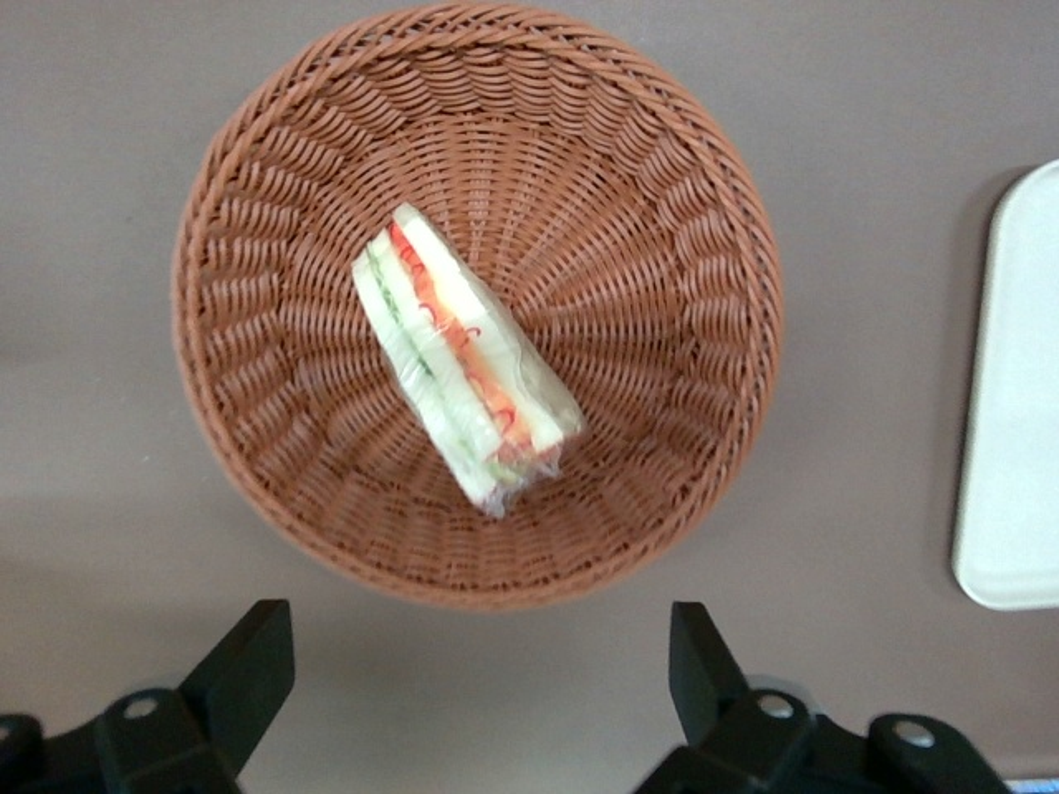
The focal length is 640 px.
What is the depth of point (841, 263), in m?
0.348
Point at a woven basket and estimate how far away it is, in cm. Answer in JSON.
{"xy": [583, 182], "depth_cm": 32.5}
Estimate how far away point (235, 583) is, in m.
0.407
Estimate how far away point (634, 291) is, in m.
0.339
